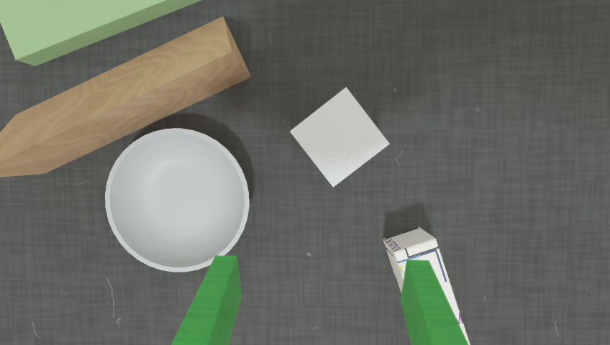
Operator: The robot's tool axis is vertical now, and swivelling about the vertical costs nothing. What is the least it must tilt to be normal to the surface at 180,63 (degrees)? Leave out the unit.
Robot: 54
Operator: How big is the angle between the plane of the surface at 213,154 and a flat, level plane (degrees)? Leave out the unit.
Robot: 47
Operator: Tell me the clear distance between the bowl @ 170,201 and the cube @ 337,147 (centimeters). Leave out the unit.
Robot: 4
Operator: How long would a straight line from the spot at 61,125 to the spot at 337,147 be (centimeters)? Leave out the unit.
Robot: 15
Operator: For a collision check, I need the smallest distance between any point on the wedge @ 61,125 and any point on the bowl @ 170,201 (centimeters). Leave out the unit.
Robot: 1
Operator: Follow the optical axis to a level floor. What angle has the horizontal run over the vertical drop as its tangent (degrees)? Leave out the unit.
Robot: 3
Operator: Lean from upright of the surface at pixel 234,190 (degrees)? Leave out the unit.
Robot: 46
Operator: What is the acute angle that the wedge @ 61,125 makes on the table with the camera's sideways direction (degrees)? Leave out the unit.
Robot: 25
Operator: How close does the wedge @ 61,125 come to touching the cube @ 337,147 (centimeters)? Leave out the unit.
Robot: 5
